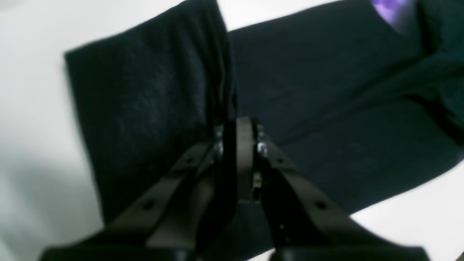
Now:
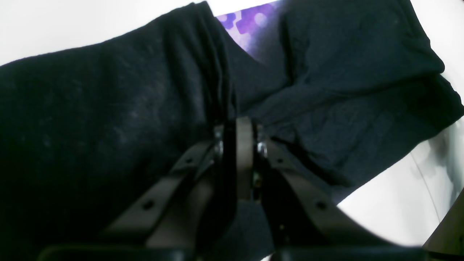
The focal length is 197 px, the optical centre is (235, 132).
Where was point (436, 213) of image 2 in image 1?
out of view
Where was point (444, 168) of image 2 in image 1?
out of view
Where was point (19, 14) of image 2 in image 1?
out of view
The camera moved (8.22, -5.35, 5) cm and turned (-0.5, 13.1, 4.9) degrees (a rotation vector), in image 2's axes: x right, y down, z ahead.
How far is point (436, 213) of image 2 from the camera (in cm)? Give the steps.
Same point in image 1: out of view, so can't triangulate
Depth ≈ 20.3 cm
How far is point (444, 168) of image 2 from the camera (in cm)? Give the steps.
Same point in image 1: out of view, so can't triangulate
Depth ≈ 21.7 cm
